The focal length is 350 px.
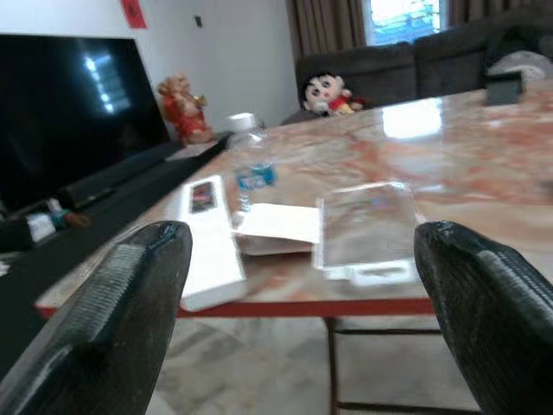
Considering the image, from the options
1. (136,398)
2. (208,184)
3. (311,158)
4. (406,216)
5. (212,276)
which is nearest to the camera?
(136,398)

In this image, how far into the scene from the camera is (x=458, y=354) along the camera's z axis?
0.080 meters

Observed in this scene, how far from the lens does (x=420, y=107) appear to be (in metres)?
0.952

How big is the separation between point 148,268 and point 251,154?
1.338 ft

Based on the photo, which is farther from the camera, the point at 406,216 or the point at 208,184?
the point at 208,184

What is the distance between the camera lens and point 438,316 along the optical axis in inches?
3.59

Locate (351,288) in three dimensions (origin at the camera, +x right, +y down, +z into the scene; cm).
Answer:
(6.4, 7.2, 30.7)

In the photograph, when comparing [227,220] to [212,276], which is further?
[227,220]

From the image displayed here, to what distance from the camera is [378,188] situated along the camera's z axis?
487 millimetres

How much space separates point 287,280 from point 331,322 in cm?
57.7

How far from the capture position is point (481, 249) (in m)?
0.072

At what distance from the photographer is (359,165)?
0.614 m

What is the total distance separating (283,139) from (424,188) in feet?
1.759

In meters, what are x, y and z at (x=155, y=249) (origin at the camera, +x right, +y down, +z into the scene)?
(-0.026, 0.009, 0.075)

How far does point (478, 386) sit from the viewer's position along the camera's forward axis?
2.87 inches

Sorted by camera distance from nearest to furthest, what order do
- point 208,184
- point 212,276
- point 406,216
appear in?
point 212,276, point 406,216, point 208,184

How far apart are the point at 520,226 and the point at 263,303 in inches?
10.15

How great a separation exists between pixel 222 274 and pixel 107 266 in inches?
10.17

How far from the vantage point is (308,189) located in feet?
1.817

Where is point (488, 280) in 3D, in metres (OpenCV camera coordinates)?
(0.040, 0.014, 0.067)

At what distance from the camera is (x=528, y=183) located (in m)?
0.418

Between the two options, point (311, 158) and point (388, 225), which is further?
point (311, 158)
